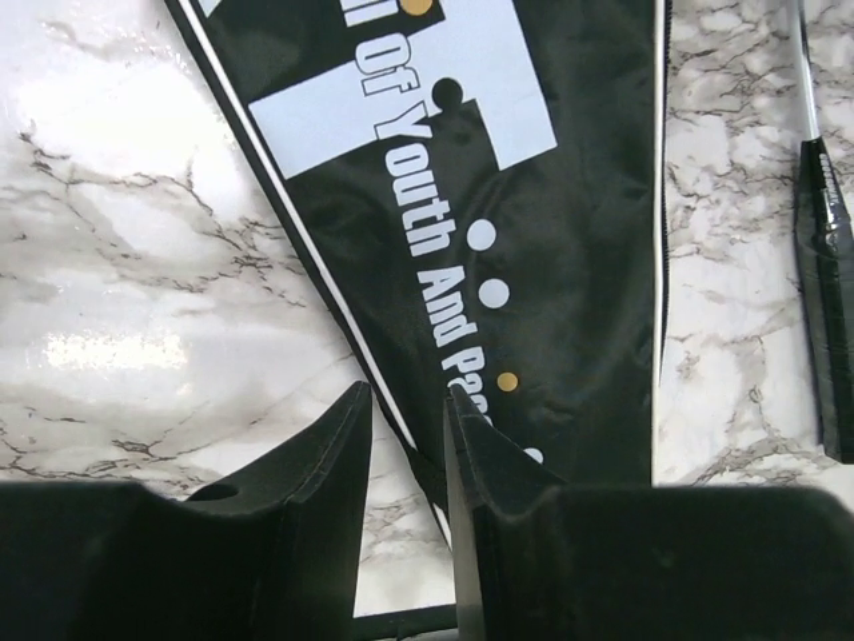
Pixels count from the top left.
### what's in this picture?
a gripper's two dark fingers are over a black folded umbrella or bag-like item with white lettering, lying on a white marbled surface next to a black-handled tool with a thin metal shaft.

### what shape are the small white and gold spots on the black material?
round, like circles

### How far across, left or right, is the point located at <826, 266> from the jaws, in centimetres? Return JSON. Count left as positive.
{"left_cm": -22.7}

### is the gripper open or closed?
partly open

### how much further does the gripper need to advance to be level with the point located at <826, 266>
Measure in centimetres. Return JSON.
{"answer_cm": 12.9}

